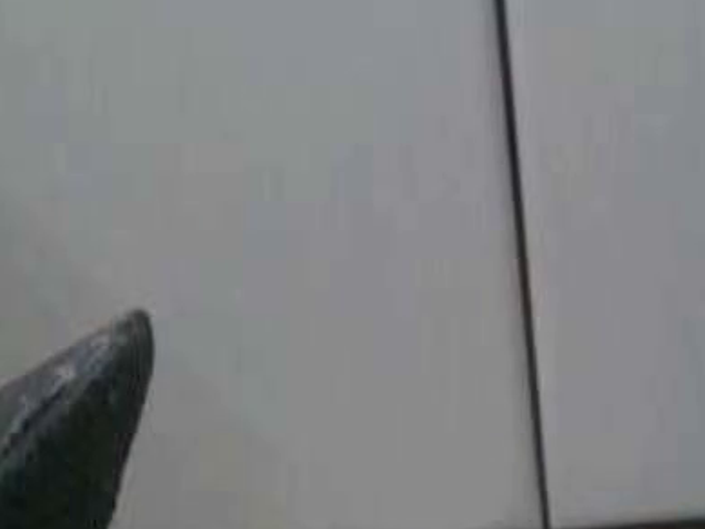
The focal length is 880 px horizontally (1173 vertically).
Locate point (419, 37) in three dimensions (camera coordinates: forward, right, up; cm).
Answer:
(63.3, 4.9, 12.1)

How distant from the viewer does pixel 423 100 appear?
2.137 ft

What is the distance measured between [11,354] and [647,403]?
1.878 ft

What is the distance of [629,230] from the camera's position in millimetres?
652

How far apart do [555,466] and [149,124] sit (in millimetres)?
399

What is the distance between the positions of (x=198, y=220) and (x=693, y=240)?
0.393m

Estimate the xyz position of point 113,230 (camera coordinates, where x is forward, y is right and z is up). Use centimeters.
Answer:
(76.5, -19.6, 2.0)

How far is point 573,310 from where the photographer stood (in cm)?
69.1

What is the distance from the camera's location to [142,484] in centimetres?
88.4

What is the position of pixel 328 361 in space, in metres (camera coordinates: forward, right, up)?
(0.770, -0.019, -0.064)

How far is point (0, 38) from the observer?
715mm

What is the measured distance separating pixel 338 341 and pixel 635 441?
0.860 feet

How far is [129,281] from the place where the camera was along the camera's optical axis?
784 mm

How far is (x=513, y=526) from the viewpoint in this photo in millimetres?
794

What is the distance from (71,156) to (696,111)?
1.597 ft

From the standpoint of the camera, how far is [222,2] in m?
0.660

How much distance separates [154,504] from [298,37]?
407 millimetres

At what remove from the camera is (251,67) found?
0.674 m
